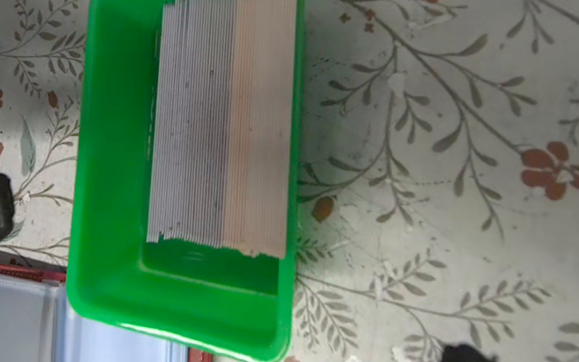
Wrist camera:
Input: What's the camera depth reading for the credit cards at (224,123)? Tell me briefly.
Output: From where the picture was taken, the credit cards at (224,123) is about 161 mm away.
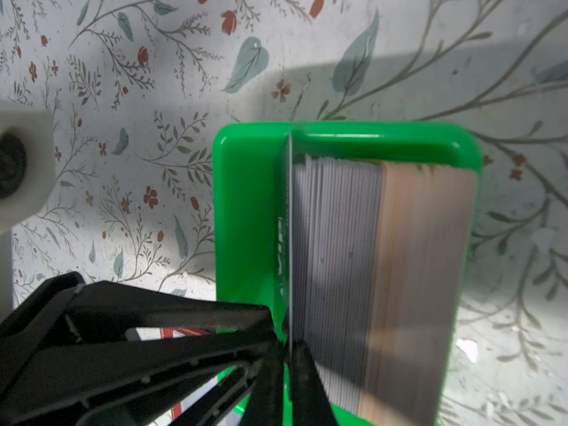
Input: What's the camera depth reading for the green tray at (247,220)? Tell me briefly.
Output: From where the picture was taken, the green tray at (247,220) is about 125 mm away.
